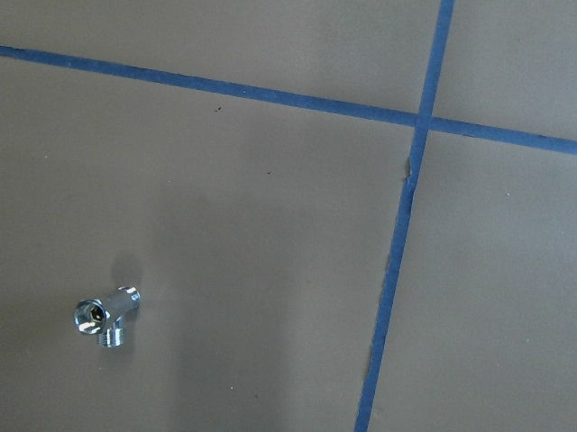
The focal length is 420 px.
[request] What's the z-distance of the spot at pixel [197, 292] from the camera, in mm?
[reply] ~335 mm
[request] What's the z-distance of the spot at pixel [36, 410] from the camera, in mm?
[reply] ~348 mm
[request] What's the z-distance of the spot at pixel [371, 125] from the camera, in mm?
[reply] ~323 mm
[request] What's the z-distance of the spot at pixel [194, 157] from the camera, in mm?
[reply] ~334 mm
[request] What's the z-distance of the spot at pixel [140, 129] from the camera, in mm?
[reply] ~337 mm
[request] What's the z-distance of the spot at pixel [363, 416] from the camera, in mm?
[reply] ~327 mm
